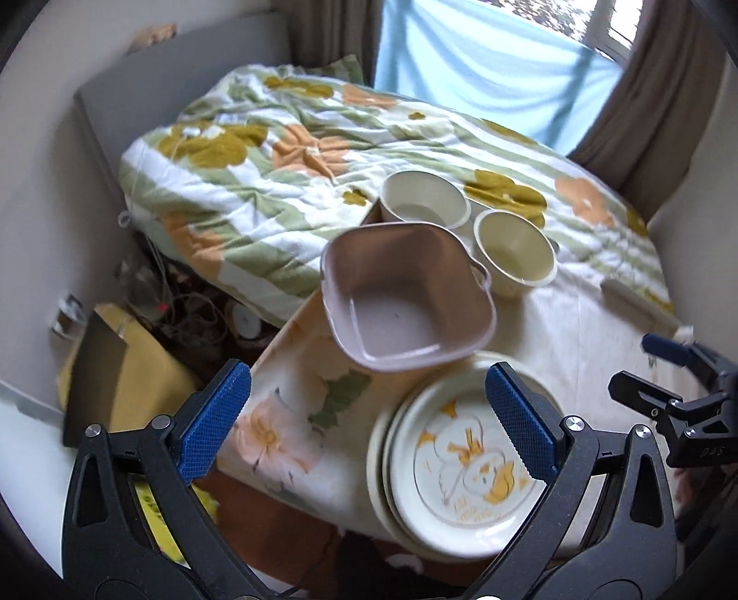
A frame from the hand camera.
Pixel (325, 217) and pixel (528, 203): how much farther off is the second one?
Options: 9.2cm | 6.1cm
9.2cm
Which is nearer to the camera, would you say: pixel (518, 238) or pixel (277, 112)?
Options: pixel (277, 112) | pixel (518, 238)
pixel (518, 238)
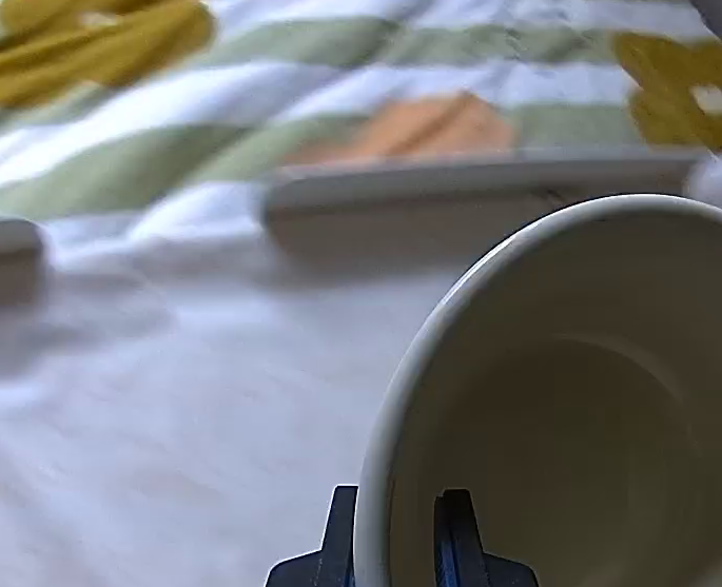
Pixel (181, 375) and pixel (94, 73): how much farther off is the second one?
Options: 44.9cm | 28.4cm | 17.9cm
28.4cm
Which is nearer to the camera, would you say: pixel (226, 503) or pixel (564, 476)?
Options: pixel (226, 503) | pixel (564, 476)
pixel (564, 476)
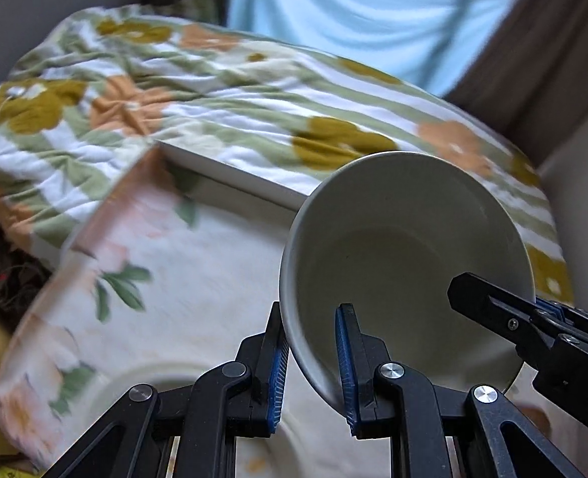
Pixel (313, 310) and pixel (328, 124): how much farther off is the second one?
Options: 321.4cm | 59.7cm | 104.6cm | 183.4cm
59.7cm
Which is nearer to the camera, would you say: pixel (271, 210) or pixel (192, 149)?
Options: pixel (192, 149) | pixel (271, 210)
pixel (271, 210)
